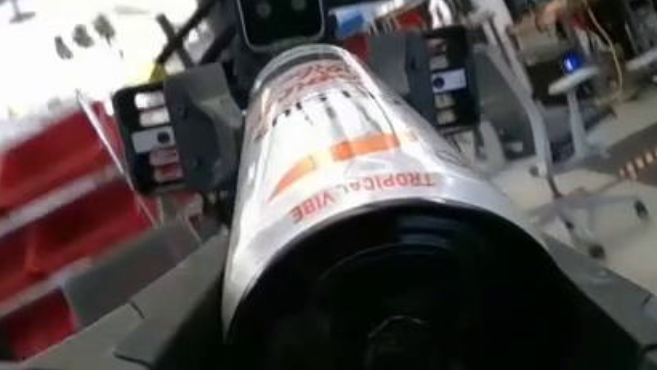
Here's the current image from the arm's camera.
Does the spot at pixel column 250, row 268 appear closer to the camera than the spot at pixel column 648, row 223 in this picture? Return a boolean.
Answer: True
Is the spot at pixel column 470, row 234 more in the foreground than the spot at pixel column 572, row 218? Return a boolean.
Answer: True
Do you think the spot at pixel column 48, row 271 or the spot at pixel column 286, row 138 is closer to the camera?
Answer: The spot at pixel column 286, row 138
